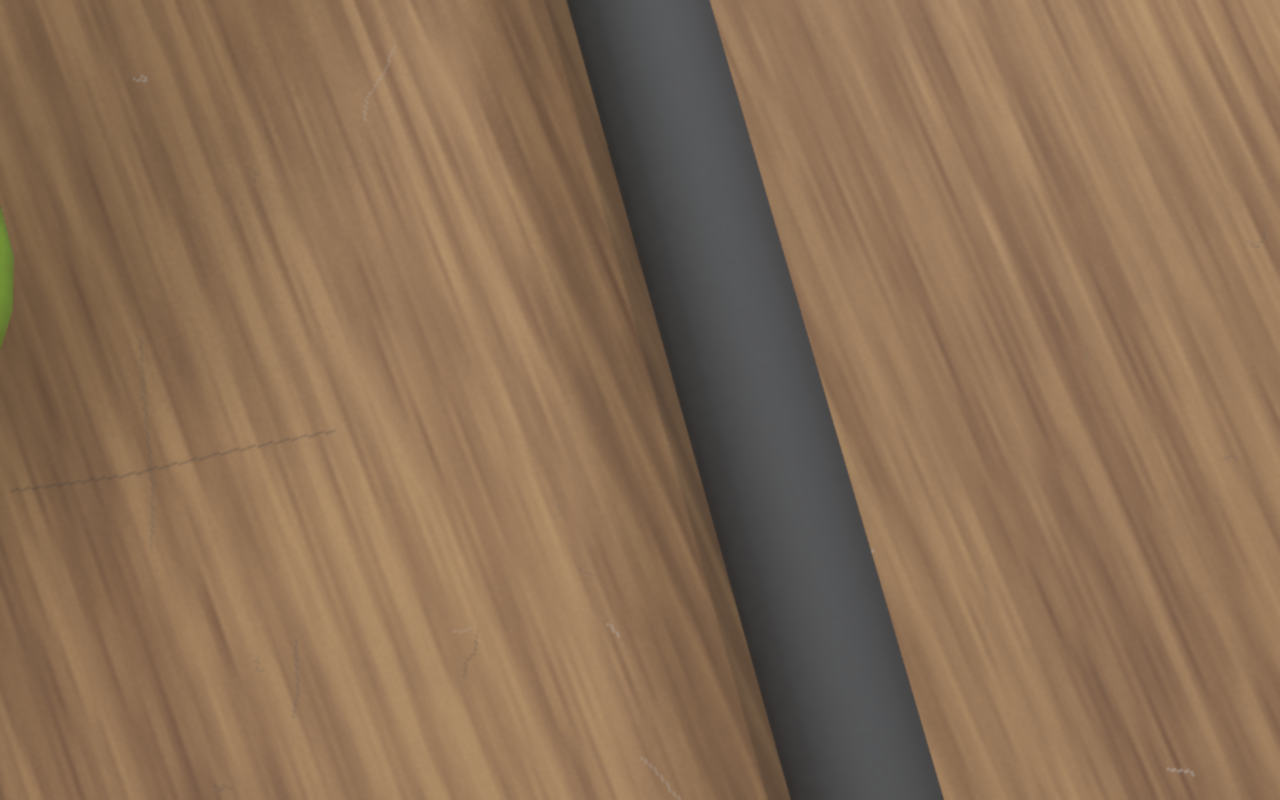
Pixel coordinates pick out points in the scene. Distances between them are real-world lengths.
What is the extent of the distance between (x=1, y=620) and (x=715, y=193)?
0.14m

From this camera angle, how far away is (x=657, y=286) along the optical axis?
0.56 metres

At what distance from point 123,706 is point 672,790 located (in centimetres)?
9.6

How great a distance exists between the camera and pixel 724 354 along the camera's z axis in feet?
1.80

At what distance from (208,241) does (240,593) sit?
0.07 meters

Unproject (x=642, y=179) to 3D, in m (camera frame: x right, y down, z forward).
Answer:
(0.000, -0.039, 0.560)

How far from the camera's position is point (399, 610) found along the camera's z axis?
561mm

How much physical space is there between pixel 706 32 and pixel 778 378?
0.07 m

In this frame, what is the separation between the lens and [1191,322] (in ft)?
1.89

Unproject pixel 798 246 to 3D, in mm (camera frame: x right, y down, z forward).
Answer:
(29, -28, 580)

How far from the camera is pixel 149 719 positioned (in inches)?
21.87

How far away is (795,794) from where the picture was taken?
537 mm

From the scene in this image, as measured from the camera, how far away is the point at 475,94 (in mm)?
587

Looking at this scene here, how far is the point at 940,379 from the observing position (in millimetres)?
574

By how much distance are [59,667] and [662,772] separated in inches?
4.19

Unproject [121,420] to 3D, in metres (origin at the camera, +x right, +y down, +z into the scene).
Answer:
(-0.092, 0.004, 0.570)

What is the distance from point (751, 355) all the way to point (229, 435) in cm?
9.5

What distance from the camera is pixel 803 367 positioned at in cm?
55.2

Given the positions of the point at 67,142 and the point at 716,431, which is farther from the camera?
the point at 67,142

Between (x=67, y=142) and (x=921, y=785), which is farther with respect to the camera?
(x=67, y=142)
